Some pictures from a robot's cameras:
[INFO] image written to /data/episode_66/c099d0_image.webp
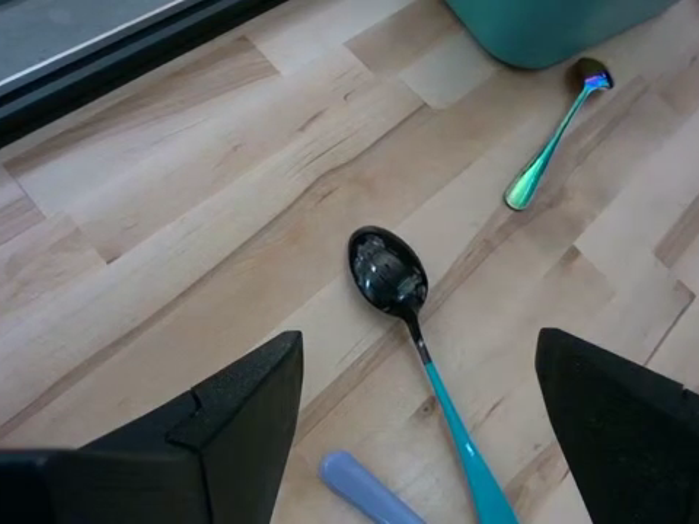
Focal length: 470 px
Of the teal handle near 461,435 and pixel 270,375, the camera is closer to pixel 270,375.
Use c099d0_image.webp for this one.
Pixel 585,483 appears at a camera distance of eight centimetres.
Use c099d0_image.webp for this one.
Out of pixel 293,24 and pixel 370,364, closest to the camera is pixel 370,364.
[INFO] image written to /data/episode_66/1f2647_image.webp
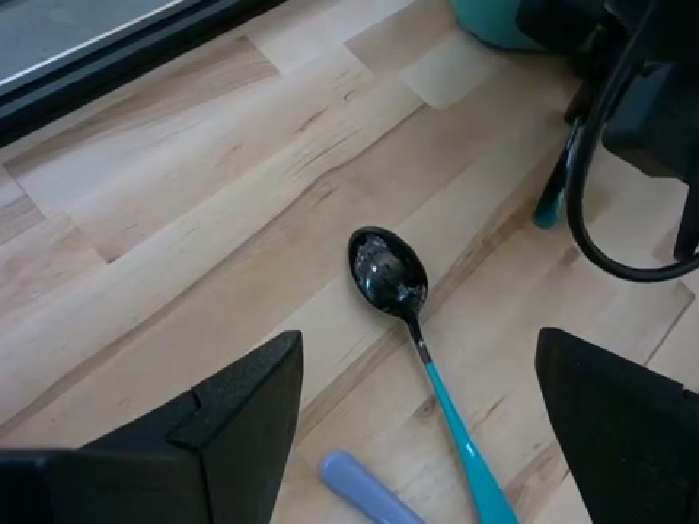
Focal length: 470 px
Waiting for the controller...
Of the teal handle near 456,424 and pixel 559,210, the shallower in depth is the teal handle near 456,424.
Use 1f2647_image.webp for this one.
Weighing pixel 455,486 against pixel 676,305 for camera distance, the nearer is pixel 455,486.
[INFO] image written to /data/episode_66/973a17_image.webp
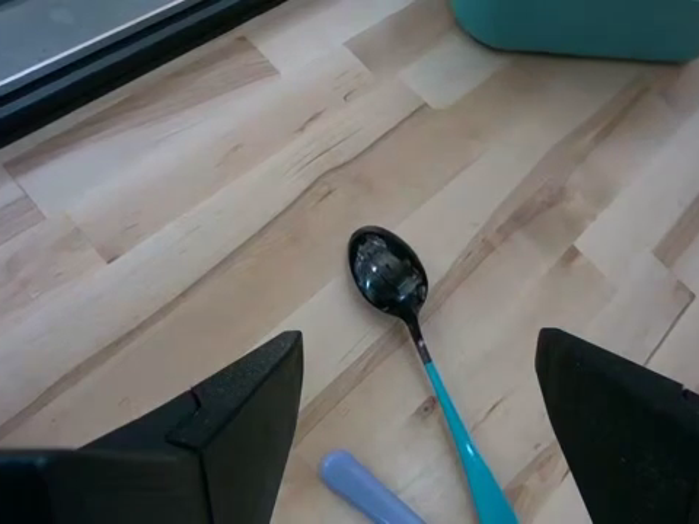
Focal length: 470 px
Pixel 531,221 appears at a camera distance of thirty-two centimetres.
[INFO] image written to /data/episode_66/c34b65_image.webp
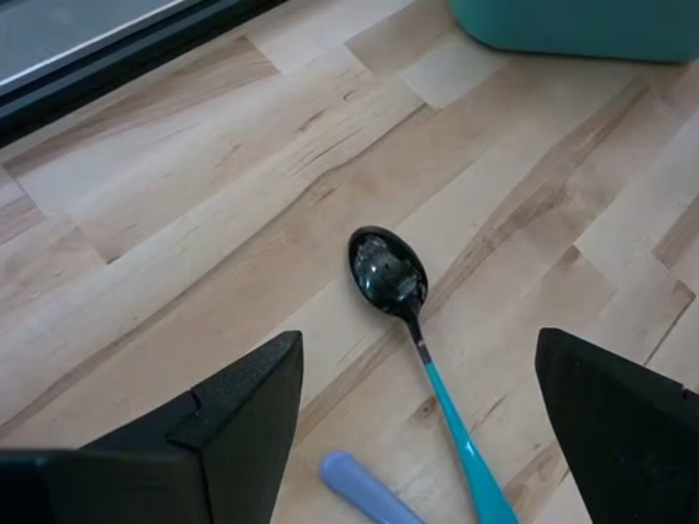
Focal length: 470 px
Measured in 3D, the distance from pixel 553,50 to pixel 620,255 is seventeen centimetres.
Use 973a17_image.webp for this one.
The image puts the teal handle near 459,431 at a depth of twenty-six centimetres.
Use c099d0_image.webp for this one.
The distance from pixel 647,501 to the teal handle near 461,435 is twenty centimetres.
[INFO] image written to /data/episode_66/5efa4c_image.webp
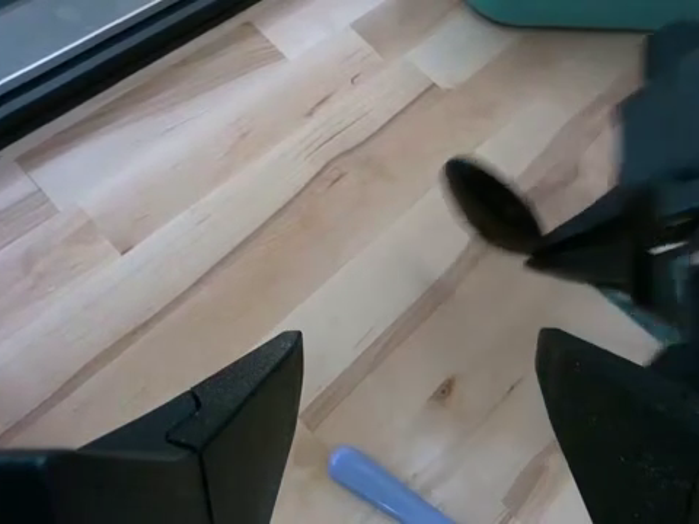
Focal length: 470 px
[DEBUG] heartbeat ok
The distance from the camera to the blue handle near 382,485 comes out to twenty-four centimetres.
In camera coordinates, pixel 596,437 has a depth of eight centimetres.
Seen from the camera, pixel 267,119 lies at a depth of thirty-one centimetres.
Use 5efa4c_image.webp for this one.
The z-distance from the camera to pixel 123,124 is thirty centimetres.
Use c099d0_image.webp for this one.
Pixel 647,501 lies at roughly seven centimetres from the camera.
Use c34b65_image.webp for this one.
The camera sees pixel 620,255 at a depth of thirty-two centimetres.
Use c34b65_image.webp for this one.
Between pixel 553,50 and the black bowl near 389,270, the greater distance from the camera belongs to pixel 553,50.
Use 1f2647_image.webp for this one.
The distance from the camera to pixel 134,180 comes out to twenty-nine centimetres.
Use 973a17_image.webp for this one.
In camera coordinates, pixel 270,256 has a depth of twenty-eight centimetres.
